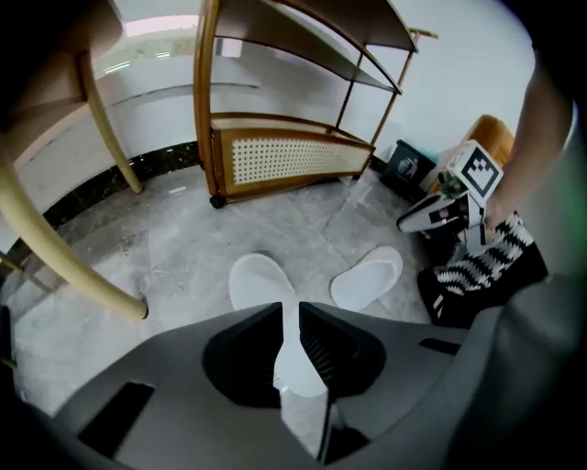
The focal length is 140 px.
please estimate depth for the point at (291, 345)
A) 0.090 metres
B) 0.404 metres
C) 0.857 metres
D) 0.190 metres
D)
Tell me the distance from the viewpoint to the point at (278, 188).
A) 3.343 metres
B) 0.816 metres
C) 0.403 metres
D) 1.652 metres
C)
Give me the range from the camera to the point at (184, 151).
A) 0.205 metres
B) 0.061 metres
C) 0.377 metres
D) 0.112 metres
C)
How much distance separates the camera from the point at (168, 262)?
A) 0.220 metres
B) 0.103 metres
A)
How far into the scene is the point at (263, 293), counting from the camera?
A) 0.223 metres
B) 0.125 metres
A)
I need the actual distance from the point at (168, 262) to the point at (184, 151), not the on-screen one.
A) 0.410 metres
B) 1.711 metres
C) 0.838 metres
A)
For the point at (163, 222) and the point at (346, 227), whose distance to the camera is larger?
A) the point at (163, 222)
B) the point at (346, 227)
B)
